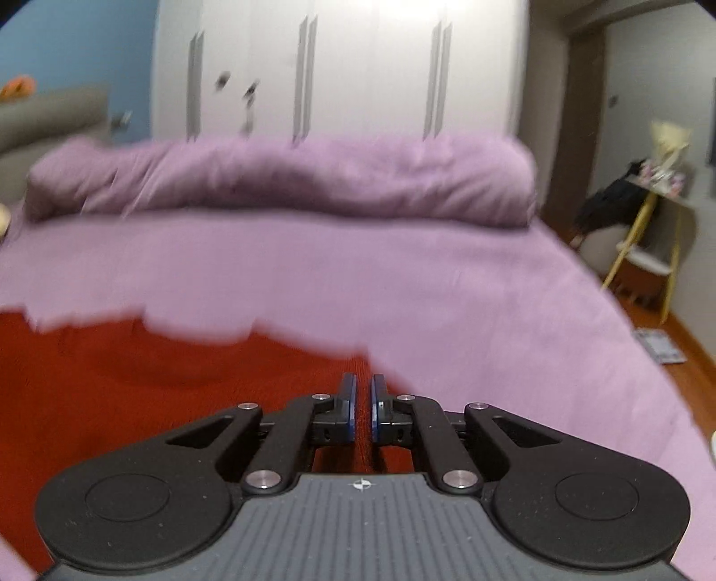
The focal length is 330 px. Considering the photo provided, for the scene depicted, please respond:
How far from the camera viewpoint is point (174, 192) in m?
0.71

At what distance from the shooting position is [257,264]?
0.50 m

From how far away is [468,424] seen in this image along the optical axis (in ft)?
0.28

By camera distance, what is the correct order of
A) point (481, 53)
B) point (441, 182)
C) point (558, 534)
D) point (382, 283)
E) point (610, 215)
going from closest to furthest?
point (558, 534)
point (382, 283)
point (441, 182)
point (481, 53)
point (610, 215)

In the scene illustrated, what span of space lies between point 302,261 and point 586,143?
126.10 inches

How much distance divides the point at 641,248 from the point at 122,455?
2.36m

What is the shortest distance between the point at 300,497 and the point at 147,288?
0.48m

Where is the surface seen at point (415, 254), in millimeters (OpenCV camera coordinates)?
(91, -85, 557)

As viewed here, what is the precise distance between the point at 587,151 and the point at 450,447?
3.39 m

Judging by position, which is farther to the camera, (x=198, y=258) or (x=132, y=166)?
(x=132, y=166)

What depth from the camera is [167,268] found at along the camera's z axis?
1.564 ft

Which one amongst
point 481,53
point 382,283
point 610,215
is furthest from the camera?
point 610,215

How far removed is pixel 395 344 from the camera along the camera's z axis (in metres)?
0.35

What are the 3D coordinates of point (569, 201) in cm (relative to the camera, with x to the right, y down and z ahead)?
(201.2, -99.9, 268.3)

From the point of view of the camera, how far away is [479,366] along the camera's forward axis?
1.046 ft

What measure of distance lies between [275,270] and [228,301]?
0.336 ft

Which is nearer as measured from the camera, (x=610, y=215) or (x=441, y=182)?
(x=441, y=182)

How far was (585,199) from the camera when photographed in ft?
7.98

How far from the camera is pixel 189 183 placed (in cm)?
70.4

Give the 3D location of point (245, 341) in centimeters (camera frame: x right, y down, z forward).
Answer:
(-11.9, 3.8, 32.6)

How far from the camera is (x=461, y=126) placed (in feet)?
5.72

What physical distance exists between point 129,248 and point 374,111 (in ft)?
5.58

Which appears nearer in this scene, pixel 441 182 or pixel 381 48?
pixel 441 182
